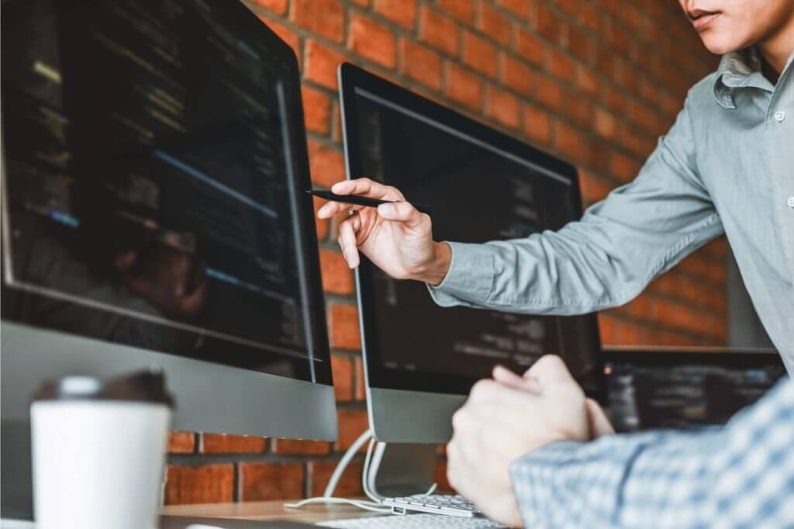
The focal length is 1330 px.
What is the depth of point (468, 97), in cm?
237.3
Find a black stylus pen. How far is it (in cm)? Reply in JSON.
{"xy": [361, 200], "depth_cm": 147.0}
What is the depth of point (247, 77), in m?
1.40
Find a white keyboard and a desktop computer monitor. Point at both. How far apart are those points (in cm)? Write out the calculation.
White keyboard: at (412, 522), depth ≈ 133.7 cm
Desktop computer monitor: at (463, 210), depth ≈ 167.6 cm
Gap across the image ≈ 33.3 cm
Depth gap = 167.6 - 133.7 = 33.9 cm
Straight-line distance = sqrt(gap across the image^2 + depth gap^2) = sqrt(33.3^2 + 33.9^2) = 47.5 cm
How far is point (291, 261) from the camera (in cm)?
144.4
